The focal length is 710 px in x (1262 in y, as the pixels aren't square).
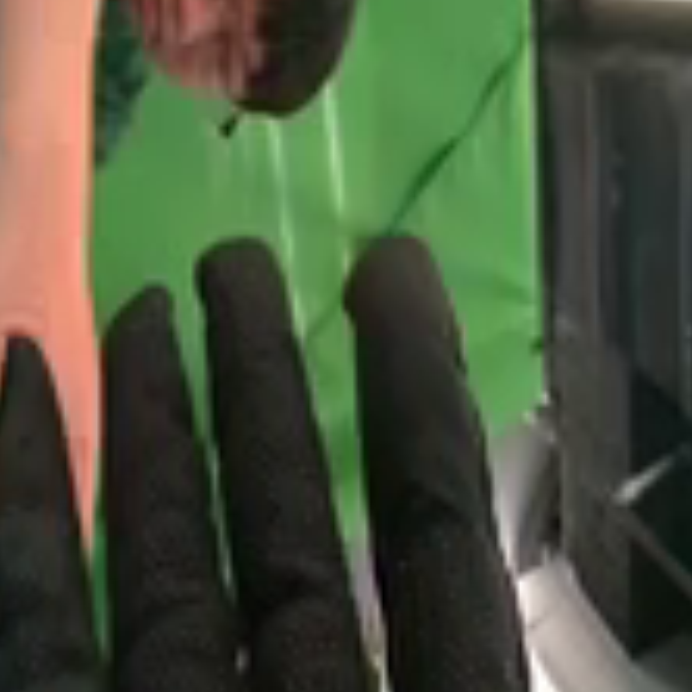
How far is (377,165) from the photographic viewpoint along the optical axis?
5.435ft

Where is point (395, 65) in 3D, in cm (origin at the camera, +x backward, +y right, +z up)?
(-162.7, 10.3, 34.9)

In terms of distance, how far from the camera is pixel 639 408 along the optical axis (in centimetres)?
312.0

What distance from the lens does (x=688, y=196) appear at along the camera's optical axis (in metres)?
2.619

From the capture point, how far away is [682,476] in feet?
10.129

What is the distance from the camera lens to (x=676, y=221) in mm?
2680

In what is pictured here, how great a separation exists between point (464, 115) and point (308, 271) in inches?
16.04

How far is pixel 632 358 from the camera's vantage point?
9.773 feet

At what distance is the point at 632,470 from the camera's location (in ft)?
10.353

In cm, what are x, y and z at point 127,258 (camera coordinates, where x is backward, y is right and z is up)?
(-153.4, -48.9, 11.0)

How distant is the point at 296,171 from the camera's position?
1.615 meters

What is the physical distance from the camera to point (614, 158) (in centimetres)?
290.6

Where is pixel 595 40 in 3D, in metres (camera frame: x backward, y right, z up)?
(-2.938, 0.951, 0.661)
